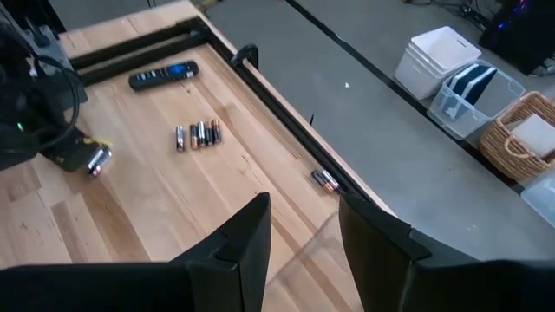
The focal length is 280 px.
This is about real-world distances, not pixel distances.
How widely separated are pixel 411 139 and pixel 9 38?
1.750 m

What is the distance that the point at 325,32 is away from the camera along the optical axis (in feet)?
7.090

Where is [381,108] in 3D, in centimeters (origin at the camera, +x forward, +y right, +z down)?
(181.0, 63.7, -30.4)

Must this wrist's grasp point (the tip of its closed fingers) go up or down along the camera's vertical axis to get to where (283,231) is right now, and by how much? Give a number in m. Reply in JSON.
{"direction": "down", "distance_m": 0.104}

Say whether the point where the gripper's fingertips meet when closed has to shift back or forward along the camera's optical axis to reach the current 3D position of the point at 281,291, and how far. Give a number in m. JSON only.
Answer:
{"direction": "forward", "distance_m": 0.301}

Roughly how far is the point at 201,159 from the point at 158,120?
12.5cm

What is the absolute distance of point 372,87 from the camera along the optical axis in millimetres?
1902

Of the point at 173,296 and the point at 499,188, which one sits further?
the point at 499,188

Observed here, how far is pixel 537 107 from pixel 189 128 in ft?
6.754

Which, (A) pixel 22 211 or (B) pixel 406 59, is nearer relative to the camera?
(A) pixel 22 211

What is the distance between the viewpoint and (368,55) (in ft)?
6.807

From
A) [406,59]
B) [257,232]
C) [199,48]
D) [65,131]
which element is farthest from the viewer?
[406,59]

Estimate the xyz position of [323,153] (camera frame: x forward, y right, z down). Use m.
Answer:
(0.527, 0.077, -0.004)

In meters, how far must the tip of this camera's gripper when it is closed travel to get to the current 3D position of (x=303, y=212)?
0.376

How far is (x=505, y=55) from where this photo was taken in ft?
7.365

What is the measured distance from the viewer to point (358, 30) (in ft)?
7.292

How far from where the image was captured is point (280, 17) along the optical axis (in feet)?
7.192

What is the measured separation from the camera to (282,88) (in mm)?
1793

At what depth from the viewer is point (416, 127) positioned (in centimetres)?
175.9

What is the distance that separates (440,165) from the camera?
1626mm

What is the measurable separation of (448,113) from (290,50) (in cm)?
111.0

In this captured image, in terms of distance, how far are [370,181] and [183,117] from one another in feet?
3.917

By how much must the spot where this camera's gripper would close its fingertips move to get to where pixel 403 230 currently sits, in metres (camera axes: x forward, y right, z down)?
(-0.036, 0.021, 0.001)

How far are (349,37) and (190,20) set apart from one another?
175.1 cm

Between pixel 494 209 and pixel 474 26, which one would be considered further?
pixel 474 26

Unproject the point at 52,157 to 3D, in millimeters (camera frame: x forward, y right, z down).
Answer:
(382, -315, 2)

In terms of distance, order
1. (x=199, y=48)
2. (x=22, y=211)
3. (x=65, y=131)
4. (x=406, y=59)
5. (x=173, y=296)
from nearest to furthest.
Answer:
(x=173, y=296) < (x=65, y=131) < (x=22, y=211) < (x=199, y=48) < (x=406, y=59)
